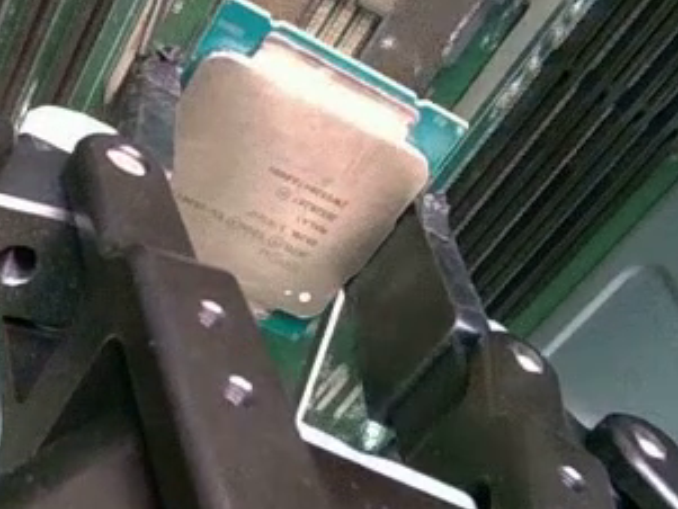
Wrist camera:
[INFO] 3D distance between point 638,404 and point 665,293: 1.0 inches.
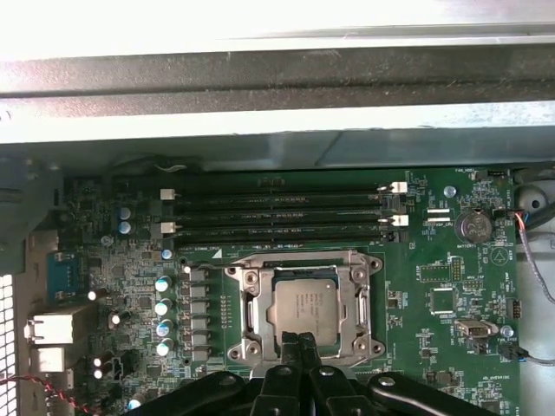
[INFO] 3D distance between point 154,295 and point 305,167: 5.1 inches.
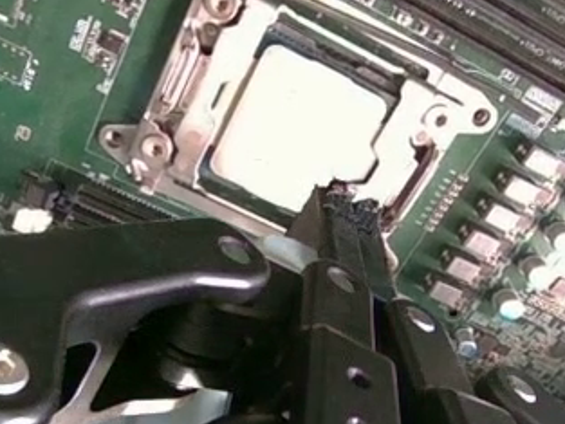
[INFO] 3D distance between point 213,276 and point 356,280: 1.2 inches.
